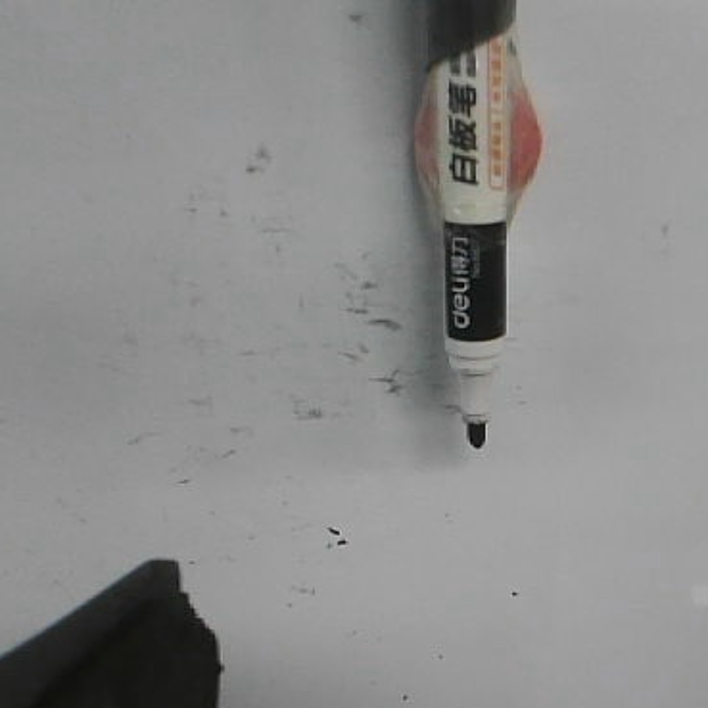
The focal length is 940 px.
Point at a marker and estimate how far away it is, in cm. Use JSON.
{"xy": [478, 129], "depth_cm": 20.5}
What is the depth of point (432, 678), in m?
0.294
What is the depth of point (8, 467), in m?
0.263
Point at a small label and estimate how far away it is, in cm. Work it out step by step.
Pixel: (472, 244)
Opposite edges: (474, 225), (474, 340)
Size in pixels = 340 - 225 = 115 px
True size ≈ 2.7 cm
Depth = focal length · true size / size in pixels = 940 · 2.7 / 115 = 22.1 cm
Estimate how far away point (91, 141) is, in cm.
22.8
